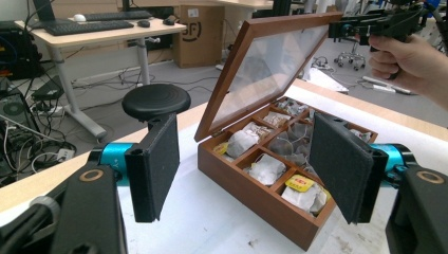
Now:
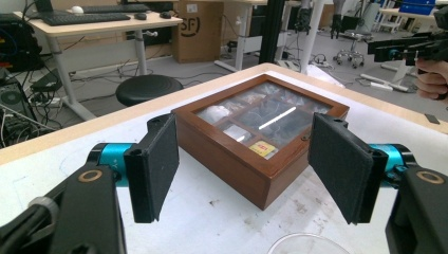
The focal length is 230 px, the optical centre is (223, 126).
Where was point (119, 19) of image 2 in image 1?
[123, 27]
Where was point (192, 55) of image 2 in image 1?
[194, 60]
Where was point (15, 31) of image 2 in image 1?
[14, 38]
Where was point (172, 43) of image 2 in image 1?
[173, 48]
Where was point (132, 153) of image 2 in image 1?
on the gripper
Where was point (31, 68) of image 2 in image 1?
[31, 75]
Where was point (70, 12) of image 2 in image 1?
[72, 20]
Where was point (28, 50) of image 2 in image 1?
[27, 57]
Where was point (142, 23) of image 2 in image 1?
[145, 31]
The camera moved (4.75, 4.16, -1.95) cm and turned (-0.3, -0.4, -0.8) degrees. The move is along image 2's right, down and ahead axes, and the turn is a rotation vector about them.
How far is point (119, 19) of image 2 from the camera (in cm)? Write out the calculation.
In image 1: (123, 27)
Lens distortion: small
Corrected for the turn = (123, 27) rotated by (0.3, 0.4, 0.8) degrees = (126, 24)
Parallax in x = 126 - 119 = 7 px, too small to triangulate
Estimated depth: about 136.0 cm
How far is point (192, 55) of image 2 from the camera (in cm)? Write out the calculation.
In image 1: (194, 60)
Lens distortion: small
Corrected for the turn = (194, 60) rotated by (0.3, 0.4, 0.8) degrees = (197, 58)
Parallax in x = 197 - 192 = 5 px, too small to triangulate
Estimated depth: about 265.0 cm
